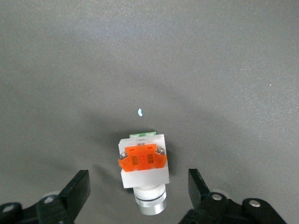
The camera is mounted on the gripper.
Query: Operator here: in the gripper camera, should I jog up or down to aim at the blocky button located at (142, 167)?
a) up b) down
Result: a
Query: Depth of the blocky button located at (142, 167) from the viewer?
a) 7.9 inches b) 5.4 inches
Result: b
